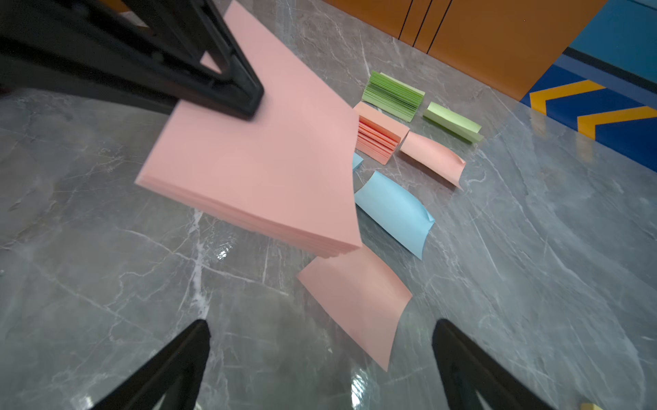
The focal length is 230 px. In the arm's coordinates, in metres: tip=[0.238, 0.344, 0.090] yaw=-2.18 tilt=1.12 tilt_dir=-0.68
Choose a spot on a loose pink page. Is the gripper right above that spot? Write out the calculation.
Loose pink page: at (356, 302)
Going straight down, the gripper lands at: (307, 352)
Error right in the image: about 0.037 m
Error up in the image: about 0.032 m
Image right, in the arm's axes = (cos(yaw), sin(yaw)) = (cos(-2.18), sin(-2.18)) = (-0.572, -0.820)
Image up, in the arm's axes = (-sin(yaw), cos(yaw)) = (0.820, -0.572)
Move = error right * image right + error up * image up = 0.037 * (-0.572, -0.820) + 0.032 * (0.820, -0.572) = (0.005, -0.049) m
New position = tip + move = (0.238, 0.344) + (0.005, -0.049) = (0.243, 0.295) m
Length of the move = sqrt(0.005^2 + (-0.049)^2) = 0.049 m
Lined up (within 0.02 m)? 0.049 >= 0.02, so no
